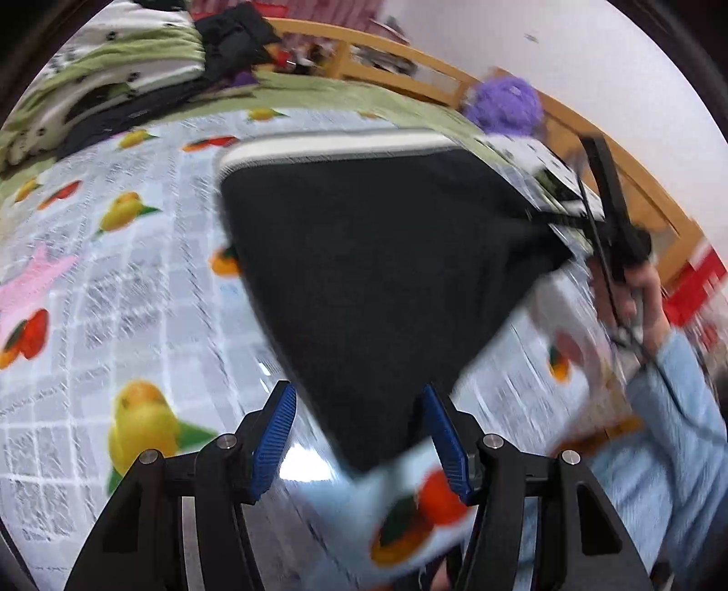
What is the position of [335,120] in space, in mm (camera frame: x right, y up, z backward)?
(-47, 392, -462)

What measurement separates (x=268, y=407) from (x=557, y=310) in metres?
0.368

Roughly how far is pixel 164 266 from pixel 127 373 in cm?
9.4

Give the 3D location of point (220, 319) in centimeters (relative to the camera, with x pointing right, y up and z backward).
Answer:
(-9.5, -0.3, -17.6)

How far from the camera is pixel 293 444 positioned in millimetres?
144

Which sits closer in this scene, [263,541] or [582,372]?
[263,541]

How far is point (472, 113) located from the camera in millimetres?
1033

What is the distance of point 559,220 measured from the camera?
0.262 meters

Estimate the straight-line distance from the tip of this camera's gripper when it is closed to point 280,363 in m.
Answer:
0.065

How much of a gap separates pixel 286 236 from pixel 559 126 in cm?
141.8

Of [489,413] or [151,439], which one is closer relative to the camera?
[151,439]

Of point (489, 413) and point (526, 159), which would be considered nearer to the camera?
point (489, 413)

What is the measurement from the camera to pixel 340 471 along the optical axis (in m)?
0.143

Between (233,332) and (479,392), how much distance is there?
7.45 inches

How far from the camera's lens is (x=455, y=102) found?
41.77 inches

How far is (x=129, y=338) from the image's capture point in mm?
144

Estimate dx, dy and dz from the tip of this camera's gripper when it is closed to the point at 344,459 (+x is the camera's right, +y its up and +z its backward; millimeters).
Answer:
(-8, -49, -17)

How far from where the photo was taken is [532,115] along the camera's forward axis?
82.9cm

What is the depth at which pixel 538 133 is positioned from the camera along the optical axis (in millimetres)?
917

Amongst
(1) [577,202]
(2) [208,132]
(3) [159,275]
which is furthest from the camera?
(1) [577,202]

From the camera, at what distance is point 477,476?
0.210 feet

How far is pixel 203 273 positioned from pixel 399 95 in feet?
3.800

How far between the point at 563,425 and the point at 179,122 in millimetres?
716

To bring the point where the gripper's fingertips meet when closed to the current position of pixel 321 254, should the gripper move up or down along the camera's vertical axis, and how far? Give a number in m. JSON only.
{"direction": "up", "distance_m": 0.078}

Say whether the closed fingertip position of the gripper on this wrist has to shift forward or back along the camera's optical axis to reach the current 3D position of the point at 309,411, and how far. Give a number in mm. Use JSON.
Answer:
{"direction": "forward", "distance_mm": 27}

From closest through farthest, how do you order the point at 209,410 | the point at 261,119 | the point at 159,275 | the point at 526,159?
1. the point at 209,410
2. the point at 159,275
3. the point at 261,119
4. the point at 526,159

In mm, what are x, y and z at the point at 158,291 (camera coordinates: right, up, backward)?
(-151, 19, -172)
